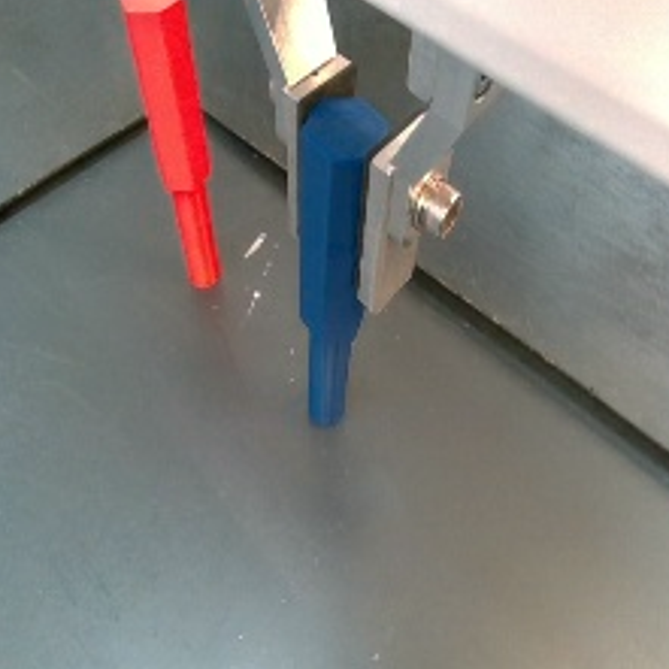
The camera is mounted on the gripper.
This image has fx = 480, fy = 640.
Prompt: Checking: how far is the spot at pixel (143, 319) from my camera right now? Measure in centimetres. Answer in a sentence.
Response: From the viewpoint of this photo, the spot at pixel (143, 319) is 22.2 cm away.

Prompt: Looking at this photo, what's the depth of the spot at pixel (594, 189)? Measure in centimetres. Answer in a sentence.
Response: The spot at pixel (594, 189) appears at a camera distance of 19.8 cm.

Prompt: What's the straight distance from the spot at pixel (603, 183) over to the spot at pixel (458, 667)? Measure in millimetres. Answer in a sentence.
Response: The Euclidean distance from the spot at pixel (603, 183) to the spot at pixel (458, 667) measures 152 mm.

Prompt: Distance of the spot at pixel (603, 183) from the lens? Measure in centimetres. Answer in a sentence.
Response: From the lens, the spot at pixel (603, 183) is about 19.7 cm away.

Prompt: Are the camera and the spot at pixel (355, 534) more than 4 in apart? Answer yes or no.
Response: Yes.

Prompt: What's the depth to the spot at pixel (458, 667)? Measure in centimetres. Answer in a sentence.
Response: The spot at pixel (458, 667) lies at roughly 15.0 cm from the camera.

